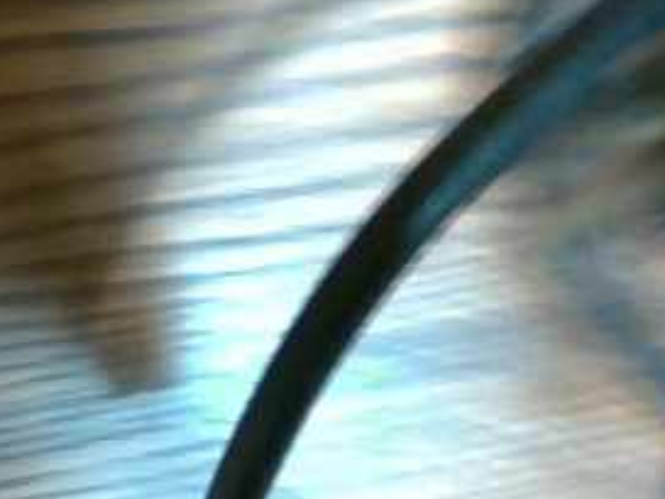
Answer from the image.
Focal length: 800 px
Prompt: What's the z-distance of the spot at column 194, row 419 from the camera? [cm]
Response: 11.0 centimeters

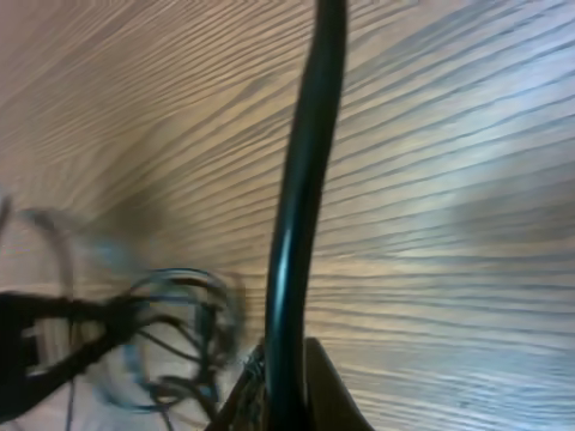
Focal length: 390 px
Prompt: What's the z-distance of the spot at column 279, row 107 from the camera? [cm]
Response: 24.1 centimeters

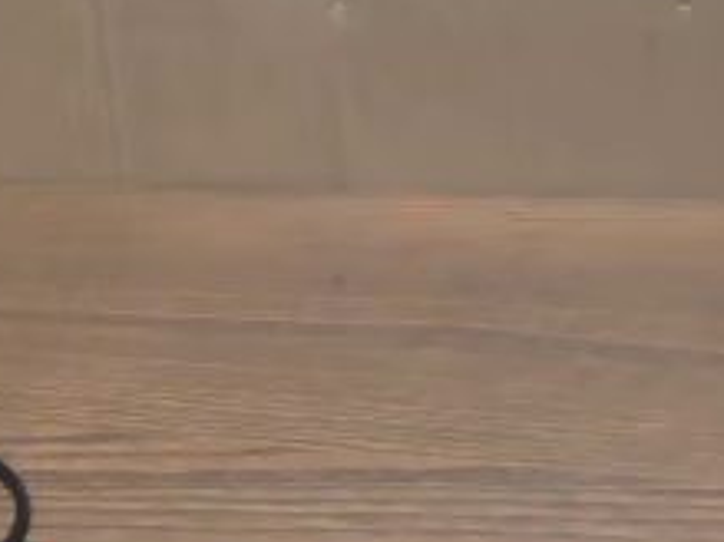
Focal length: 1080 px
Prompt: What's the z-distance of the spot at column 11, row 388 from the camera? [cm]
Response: 48.2 centimeters

